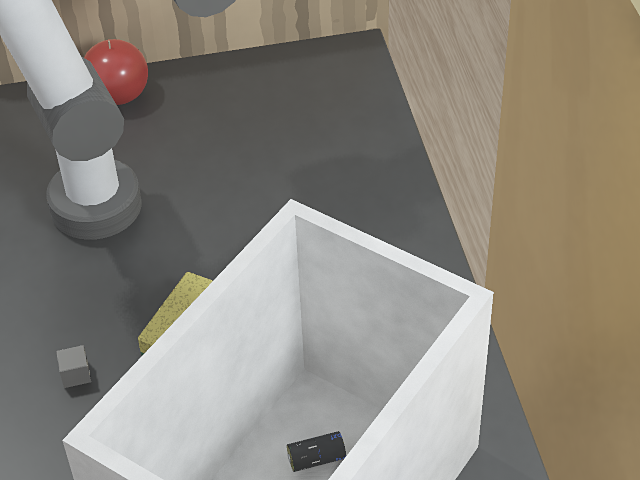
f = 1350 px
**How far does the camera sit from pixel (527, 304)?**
1.89 meters

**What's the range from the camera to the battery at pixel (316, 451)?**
1.22 meters

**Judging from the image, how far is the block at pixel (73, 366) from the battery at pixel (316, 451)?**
0.26 meters

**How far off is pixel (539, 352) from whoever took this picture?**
1.87 meters

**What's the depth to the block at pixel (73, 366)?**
1.30 meters

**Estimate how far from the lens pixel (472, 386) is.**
1.15 meters

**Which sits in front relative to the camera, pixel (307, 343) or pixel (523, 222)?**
pixel (307, 343)

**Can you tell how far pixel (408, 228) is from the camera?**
1.45 meters

